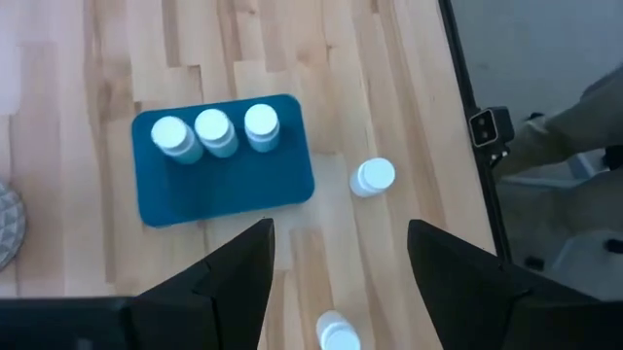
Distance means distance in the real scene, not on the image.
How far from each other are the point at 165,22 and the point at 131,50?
0.059 metres

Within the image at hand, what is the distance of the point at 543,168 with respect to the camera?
124.6cm

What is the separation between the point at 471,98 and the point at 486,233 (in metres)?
0.198

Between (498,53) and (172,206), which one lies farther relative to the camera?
(498,53)

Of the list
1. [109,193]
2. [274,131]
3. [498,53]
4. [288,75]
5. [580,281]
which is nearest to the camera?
[274,131]

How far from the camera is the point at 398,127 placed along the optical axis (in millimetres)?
444

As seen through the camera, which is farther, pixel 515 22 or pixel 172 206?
pixel 515 22

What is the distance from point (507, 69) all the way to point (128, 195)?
1.599 meters

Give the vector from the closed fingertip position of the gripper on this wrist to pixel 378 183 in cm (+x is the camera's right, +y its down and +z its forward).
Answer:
(6.1, -1.3, 24.3)

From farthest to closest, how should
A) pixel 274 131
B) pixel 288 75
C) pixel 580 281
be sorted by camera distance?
pixel 580 281 > pixel 288 75 > pixel 274 131

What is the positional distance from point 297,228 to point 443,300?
1.080ft

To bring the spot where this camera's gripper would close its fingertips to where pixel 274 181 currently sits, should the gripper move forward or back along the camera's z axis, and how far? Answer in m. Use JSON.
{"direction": "forward", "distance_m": 0.301}

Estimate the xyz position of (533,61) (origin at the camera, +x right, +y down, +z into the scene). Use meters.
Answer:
(1.018, -0.540, 1.444)

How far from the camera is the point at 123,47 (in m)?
0.417

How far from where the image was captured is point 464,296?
7.3cm

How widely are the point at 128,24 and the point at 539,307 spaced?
1.718 feet

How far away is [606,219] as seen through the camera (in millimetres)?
795

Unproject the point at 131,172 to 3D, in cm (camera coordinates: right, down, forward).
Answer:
(-22.8, -0.7, 39.1)

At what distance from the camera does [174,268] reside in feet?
1.246

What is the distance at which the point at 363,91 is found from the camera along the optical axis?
44.7 centimetres

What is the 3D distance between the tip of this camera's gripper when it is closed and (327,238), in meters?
0.304

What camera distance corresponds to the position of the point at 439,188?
43.7 cm

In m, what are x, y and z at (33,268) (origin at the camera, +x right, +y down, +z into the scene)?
(-0.325, 0.105, 0.361)

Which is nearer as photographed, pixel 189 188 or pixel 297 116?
pixel 297 116

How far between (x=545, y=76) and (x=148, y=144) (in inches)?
67.43

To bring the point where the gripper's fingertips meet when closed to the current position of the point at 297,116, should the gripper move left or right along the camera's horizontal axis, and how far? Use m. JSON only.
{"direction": "left", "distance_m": 0.029}

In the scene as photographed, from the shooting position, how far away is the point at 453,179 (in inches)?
17.36
